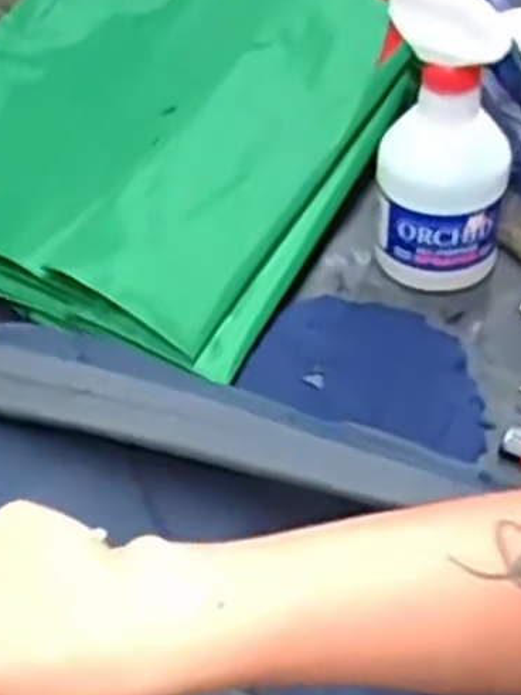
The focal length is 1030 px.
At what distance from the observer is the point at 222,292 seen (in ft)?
2.060

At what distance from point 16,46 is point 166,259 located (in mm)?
334

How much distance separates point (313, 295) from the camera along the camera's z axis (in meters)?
0.674

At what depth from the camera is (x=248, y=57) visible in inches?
28.97

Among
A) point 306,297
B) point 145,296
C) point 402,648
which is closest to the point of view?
point 402,648

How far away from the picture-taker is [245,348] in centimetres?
61.4

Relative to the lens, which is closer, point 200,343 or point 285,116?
point 200,343

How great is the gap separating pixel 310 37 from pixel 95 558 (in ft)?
1.622

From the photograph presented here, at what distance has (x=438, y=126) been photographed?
60.8 cm

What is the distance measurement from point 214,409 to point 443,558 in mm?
204

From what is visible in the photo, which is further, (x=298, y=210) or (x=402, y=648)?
(x=298, y=210)

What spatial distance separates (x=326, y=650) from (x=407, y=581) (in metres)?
0.035

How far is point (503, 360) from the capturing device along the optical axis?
0.619 metres

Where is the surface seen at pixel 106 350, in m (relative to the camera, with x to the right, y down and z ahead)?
(-0.087, 0.001, 0.576)

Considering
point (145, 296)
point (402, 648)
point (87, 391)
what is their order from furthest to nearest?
point (145, 296)
point (87, 391)
point (402, 648)

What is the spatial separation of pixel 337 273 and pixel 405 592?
37.4 centimetres

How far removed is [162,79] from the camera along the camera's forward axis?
2.528 feet

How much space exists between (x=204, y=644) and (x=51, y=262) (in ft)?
1.122

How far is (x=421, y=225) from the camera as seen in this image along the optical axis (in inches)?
24.86

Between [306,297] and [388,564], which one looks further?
[306,297]

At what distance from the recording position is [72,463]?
518mm

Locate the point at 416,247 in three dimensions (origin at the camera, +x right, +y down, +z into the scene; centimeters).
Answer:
(9.6, -6.2, 64.2)

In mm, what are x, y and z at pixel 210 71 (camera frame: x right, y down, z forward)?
(-37, -201, 742)
